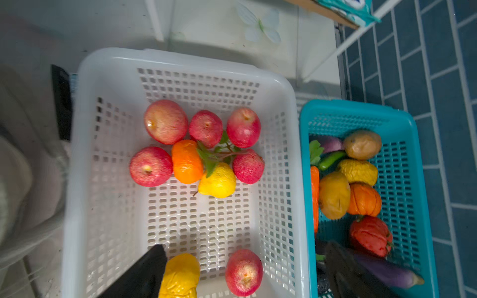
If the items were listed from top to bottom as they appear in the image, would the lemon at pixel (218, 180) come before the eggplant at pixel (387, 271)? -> yes
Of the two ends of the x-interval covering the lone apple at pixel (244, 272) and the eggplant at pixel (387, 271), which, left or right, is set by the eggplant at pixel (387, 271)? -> right
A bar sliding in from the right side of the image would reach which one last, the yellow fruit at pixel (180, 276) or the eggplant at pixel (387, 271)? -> the yellow fruit
